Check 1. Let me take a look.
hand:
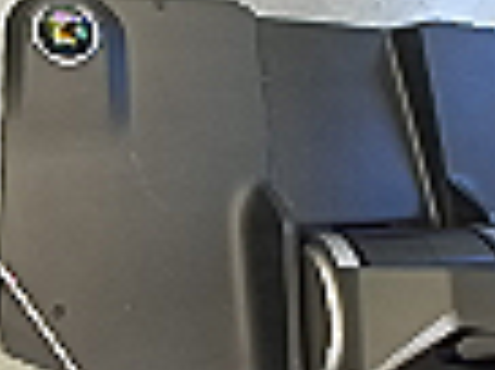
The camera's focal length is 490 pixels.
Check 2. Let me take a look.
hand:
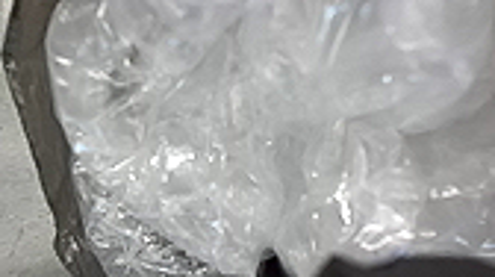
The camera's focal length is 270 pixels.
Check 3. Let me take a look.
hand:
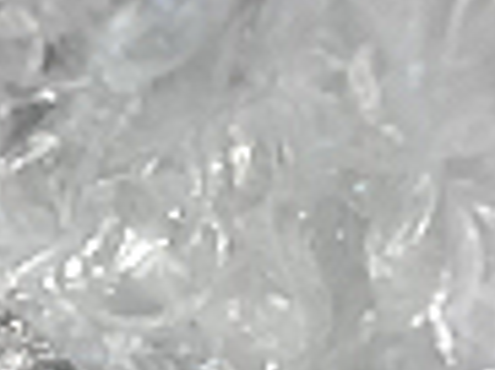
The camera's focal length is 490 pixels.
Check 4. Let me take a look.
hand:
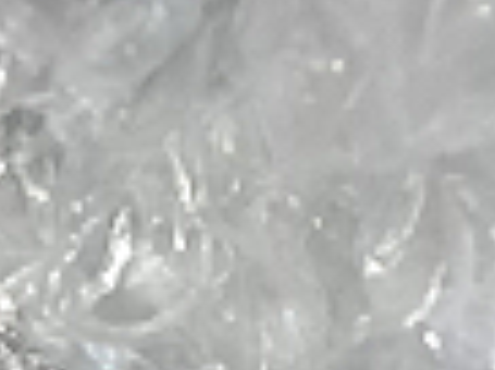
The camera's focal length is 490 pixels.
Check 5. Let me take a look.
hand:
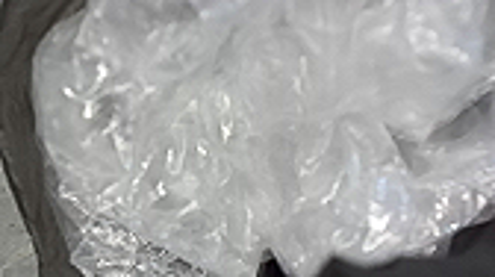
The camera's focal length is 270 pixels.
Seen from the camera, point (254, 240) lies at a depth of 13.2 cm.
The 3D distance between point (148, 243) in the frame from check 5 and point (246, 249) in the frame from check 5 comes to 6.0 cm.
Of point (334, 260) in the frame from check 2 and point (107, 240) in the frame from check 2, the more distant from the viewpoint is point (107, 240) in the frame from check 2.
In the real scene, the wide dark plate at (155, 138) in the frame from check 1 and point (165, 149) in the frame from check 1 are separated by 1.3 cm, point to point.
